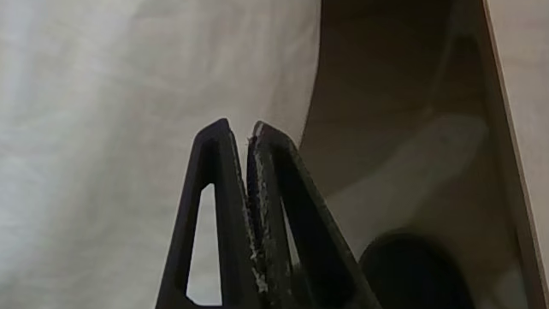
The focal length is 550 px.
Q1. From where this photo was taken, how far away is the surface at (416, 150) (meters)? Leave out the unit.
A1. 0.667

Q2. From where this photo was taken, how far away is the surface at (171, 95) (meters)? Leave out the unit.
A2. 0.184

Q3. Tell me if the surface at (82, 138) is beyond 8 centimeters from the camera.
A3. Yes

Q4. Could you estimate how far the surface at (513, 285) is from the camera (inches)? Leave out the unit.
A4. 24.8

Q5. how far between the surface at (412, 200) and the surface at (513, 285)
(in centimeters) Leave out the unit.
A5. 13.7

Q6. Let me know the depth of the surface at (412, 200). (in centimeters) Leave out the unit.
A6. 66.1

